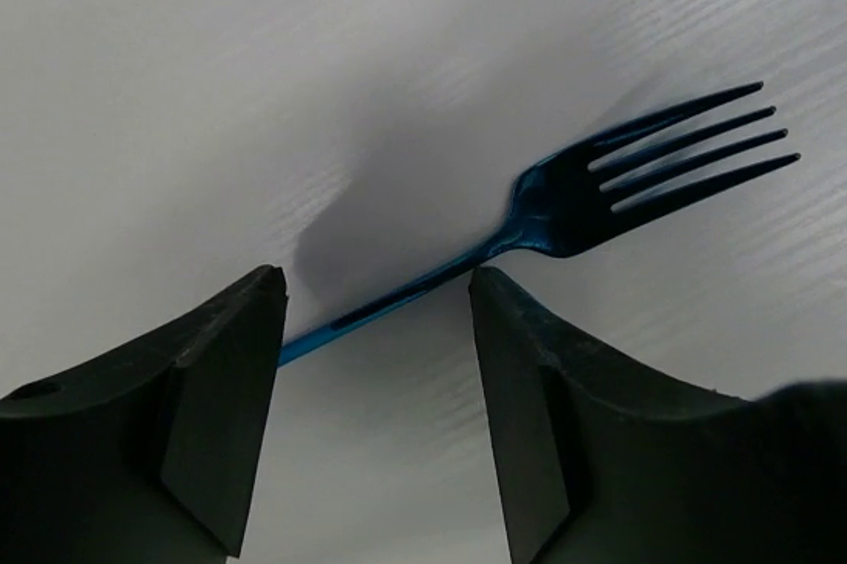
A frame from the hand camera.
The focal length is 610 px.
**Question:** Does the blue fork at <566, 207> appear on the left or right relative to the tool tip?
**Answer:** right

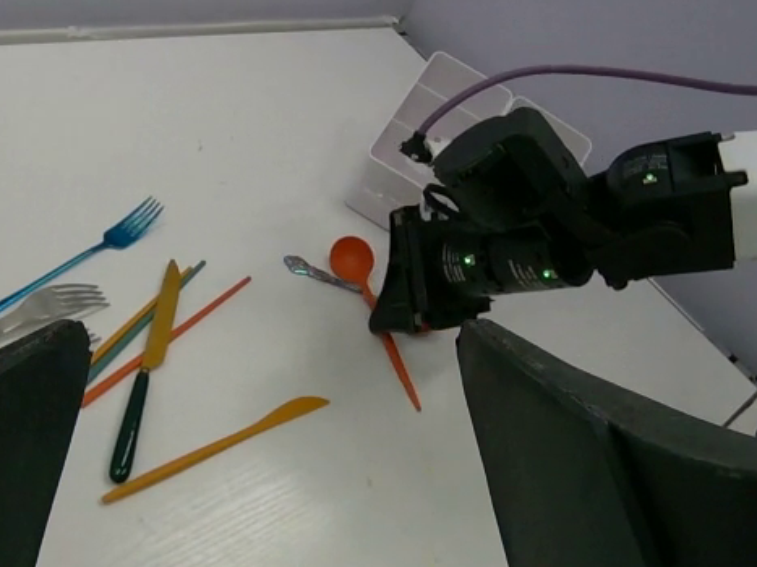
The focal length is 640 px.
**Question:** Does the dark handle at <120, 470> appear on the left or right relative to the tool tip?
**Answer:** left

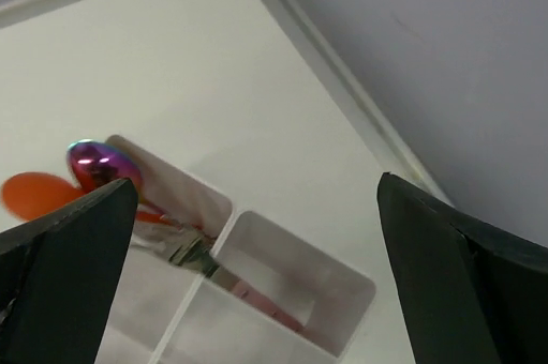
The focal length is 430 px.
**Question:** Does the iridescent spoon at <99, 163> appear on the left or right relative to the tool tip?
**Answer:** left

